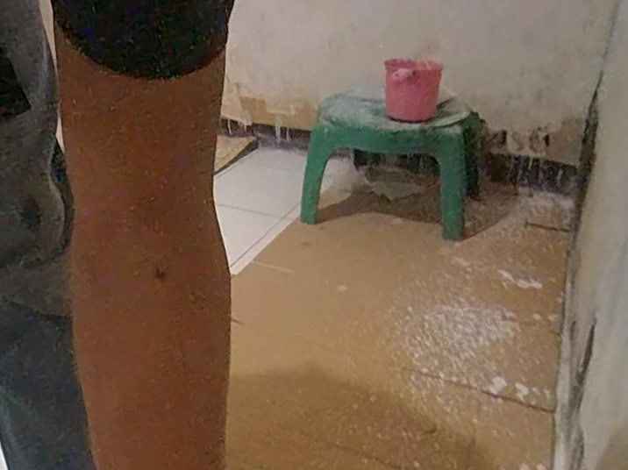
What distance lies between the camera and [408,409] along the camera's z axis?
83.0cm

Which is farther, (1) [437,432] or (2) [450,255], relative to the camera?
(2) [450,255]

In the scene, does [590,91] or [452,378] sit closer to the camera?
[452,378]

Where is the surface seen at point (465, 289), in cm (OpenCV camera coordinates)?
(29.9, 10.8, 108.5)

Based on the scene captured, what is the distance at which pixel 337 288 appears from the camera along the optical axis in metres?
1.107

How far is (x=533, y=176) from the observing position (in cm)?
138.4

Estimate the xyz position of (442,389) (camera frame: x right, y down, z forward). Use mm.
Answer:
(201, 242, 858)

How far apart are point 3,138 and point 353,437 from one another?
59.3 centimetres

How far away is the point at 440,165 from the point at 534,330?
0.470 meters

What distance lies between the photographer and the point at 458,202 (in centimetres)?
126.7

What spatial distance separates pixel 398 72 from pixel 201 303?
0.979 m

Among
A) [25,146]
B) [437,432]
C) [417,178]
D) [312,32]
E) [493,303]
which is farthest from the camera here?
[312,32]

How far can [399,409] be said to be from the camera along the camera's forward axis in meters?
0.829

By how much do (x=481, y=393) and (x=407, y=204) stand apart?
605mm

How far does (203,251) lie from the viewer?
0.297m

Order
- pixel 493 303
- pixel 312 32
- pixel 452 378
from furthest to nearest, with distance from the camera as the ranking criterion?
pixel 312 32
pixel 493 303
pixel 452 378

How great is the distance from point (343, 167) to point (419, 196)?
25.5cm

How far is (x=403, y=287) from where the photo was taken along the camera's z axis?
1125 millimetres

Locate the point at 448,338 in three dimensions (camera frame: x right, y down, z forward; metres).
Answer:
(0.236, 0.181, 0.962)

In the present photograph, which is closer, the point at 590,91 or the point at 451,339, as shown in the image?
the point at 451,339

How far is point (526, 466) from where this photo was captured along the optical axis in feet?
2.428

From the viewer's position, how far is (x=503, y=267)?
1.134m

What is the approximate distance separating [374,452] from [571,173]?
84.8 centimetres
